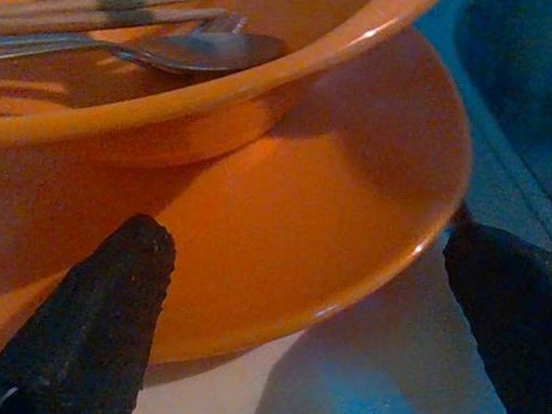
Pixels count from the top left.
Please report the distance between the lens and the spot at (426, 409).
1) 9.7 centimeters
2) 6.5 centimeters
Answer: 1)
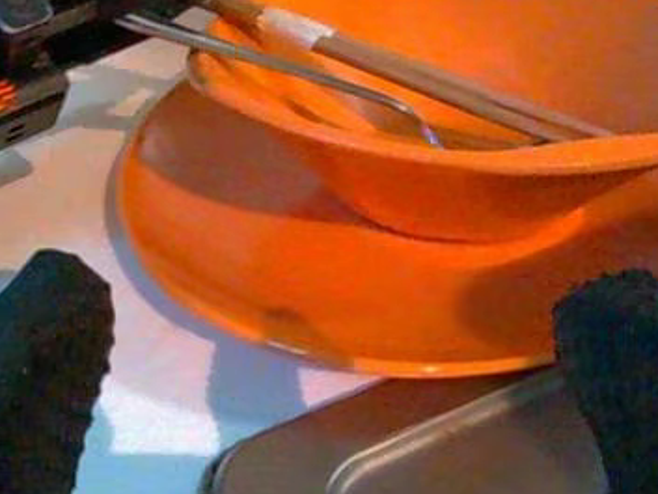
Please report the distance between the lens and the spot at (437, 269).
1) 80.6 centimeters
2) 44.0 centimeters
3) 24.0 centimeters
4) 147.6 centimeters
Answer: 3)
